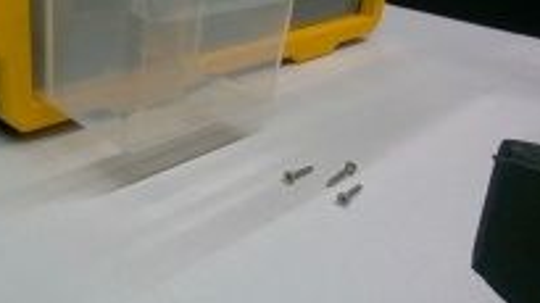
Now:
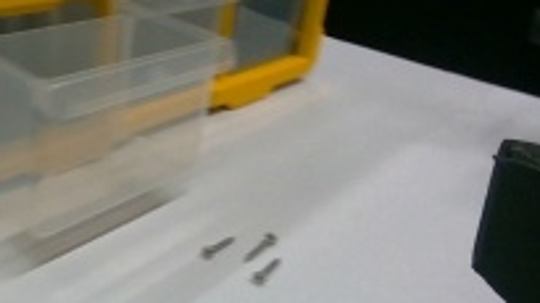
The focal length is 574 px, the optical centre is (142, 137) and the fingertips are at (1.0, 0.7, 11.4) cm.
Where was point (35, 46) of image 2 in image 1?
out of view
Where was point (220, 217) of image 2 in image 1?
[297, 151]
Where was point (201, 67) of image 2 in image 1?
out of view
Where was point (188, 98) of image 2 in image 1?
[258, 48]
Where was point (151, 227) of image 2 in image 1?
[230, 157]
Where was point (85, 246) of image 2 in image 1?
[168, 171]
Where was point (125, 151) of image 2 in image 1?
[201, 91]
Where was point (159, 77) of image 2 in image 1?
out of view
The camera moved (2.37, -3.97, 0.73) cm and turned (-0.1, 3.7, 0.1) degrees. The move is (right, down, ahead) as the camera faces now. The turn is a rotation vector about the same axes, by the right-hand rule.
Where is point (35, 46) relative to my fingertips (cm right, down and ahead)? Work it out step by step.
Match in image 1: out of view, so can't triangulate
Depth by eye ≈ 30.0 cm
Right of the camera = (x − centre x) × depth / focal length = (35 − 142) × 30.0 / 574 = -5.6 cm
Down from the camera = (y − centre y) × depth / focal length = (46 − 137) × 30.0 / 574 = -4.8 cm
From the fingertips = (right, down, depth) − fingertips = (-5.6, -4.8, 30.0) − (1.0, 0.7, 11.4) = (-6.6, -5.5, 18.6) cm
Between the fingers? no
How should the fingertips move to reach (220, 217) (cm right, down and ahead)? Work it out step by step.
Match in image 1: (297, 151)
Lens distortion: small
Without the rotation = (297, 151) rotated by (0.1, -3.7, -0.1) degrees = (258, 150)
Disparity in y = 150 − 217 = -67 px
Pixels from centre = 150 − 137 = 13 px
Depth = (focal length × move down − pixels from centre × move ahead) / disparity = (574 × (-3.97) − 13 × 0.73) / (-67) = (-2278.78 − 9.49) / (-67) = -2288.27 / (-67) = 34.2 cm
Right of the camera = (x − centre x) × depth / focal length = (220 − 142) × 34.2 / 574 = 4.6 cm
Down from the camera = (y − centre y) × depth / focal length = (217 − 137) × 34.2 / 574 = 4.8 cm
From the fingertips = (right, down, depth) − fingertips = (4.6, 4.8, 34.2) − (1.0, 0.7, 11.4) = (3.6, 4.1, 22.8) cm
Between the fingers? no
